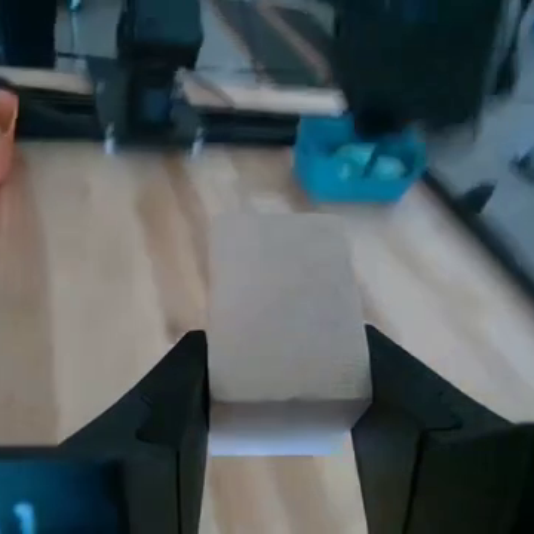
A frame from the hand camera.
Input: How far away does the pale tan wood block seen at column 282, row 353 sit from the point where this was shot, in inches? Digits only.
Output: 3.4
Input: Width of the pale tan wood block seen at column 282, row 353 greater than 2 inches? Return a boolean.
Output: False
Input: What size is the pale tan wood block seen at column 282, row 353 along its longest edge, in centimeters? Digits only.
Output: 5.1
